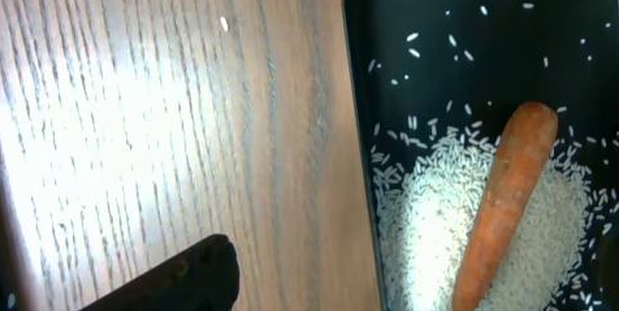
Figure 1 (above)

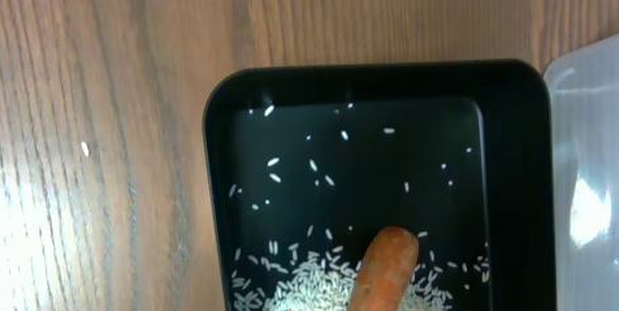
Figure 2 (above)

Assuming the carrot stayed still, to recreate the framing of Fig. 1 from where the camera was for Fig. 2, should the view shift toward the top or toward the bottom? toward the bottom
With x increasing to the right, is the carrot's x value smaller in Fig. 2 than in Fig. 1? yes
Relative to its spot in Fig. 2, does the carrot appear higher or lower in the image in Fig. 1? higher
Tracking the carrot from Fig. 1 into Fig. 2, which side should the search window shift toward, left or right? left
